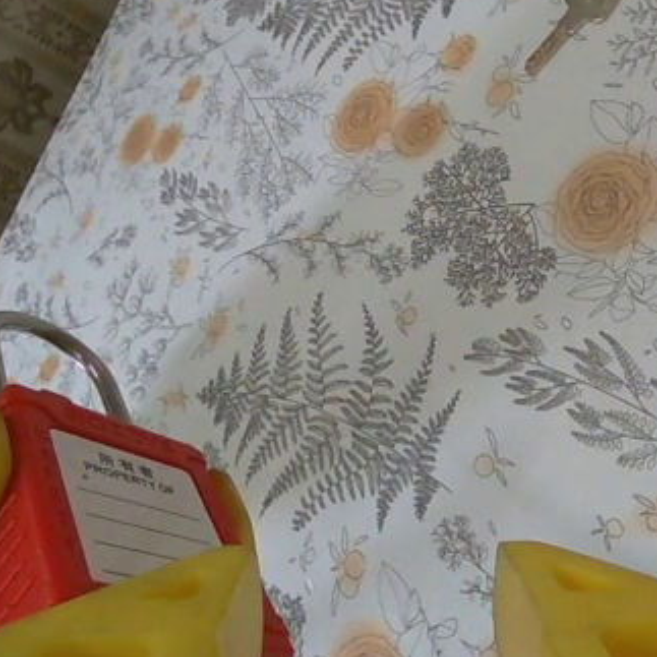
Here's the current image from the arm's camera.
Prompt: If the robot turned its wrist camera as little as possible so that the padlock just slipped out of view, would it turn left or right?
a: right
b: left
Response: a: right

Prompt: After turning this image 90 degrees to the right, is the padlock in the bottom or top half?
a: top
b: bottom
Response: a: top

